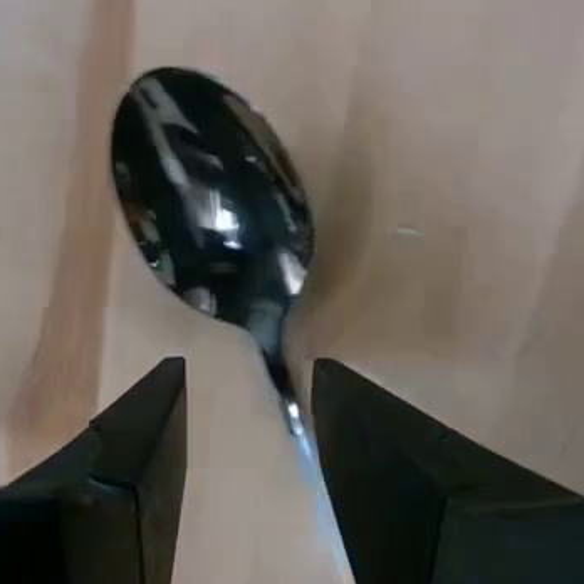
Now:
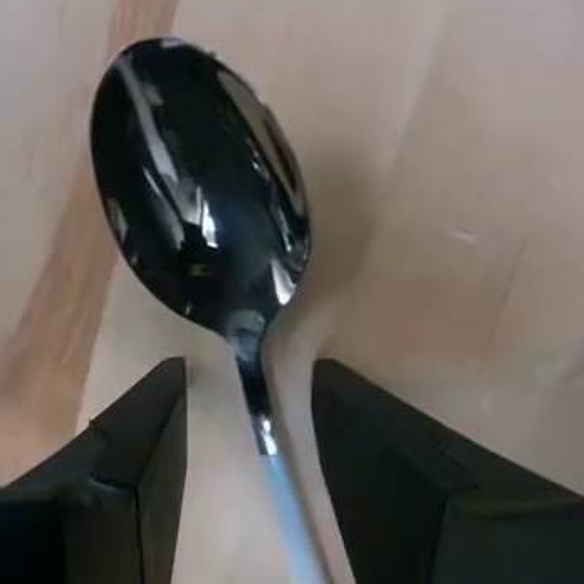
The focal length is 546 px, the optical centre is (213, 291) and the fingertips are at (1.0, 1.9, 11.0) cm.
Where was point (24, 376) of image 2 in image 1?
[42, 406]
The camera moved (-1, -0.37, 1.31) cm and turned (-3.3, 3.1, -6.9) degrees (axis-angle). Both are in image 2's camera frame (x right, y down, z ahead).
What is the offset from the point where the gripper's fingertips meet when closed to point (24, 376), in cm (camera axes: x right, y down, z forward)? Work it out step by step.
Same point in image 1: (42, 406)
Lens distortion: small
Without the rotation = (42, 406) rotated by (3.3, -3.1, 6.9) degrees = (0, 352)
Parallax in x = 0 - 24 = -24 px
Pixels from centre = 0 - 213 = -213 px
Depth = (focal length * move right - pixels from centre * move ahead) / parallax = (546 * (-1) - (-213) * 1.31) / (-24) = (-546 - (-279.03)) / (-24) = -266.97 / (-24) = 11.1 cm
Right of the camera = (x - centre x) * depth / focal length = (24 - 213) * 11.1 / 546 = -3.8 cm
Down from the camera = (y - centre y) * depth / focal length = (376 - 291) * 11.1 / 546 = 1.7 cm
Offset = (right, down, depth) - fingertips = (-3.8, 1.7, 11.1) - (1.0, 1.9, 11.0) = (-4.8, -0.2, 0.1) cm
Between the fingers? maybe
